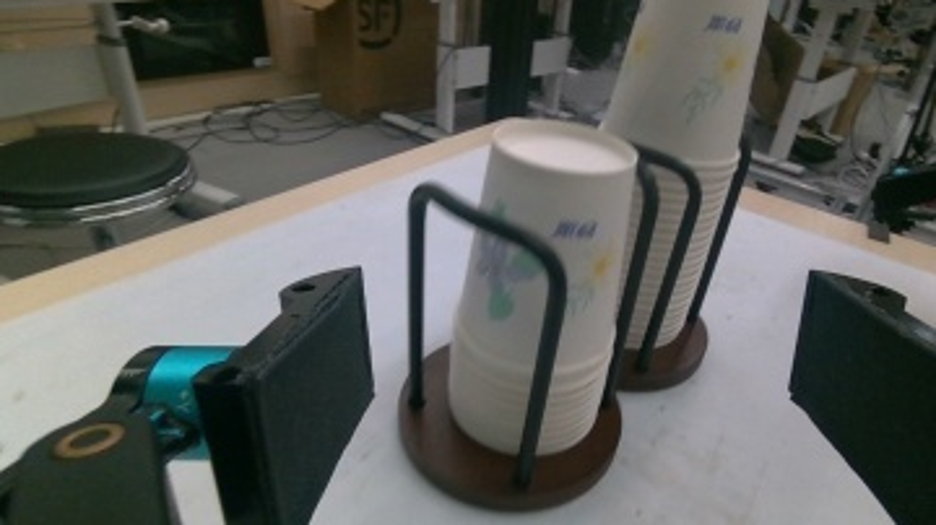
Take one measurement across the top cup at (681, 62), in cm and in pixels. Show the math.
Real size ≈ 5.7 cm
Endpoints: (626, 49), (750, 78)
Size in pixels = √((750 − 626)² + (78 − 49)²) = 127 px
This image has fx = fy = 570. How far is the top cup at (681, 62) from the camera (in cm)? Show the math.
Depth = focal length × real size ÷ size in pixels = 570 × 5.7 ÷ 127 = 25.6 cm
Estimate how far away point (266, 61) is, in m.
2.534
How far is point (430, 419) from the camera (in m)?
0.259
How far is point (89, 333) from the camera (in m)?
0.297
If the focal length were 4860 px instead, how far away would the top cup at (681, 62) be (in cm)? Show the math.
Depth = focal length × real size ÷ size in pixels = 4860 × 5.7 ÷ 127 = 218.1 cm
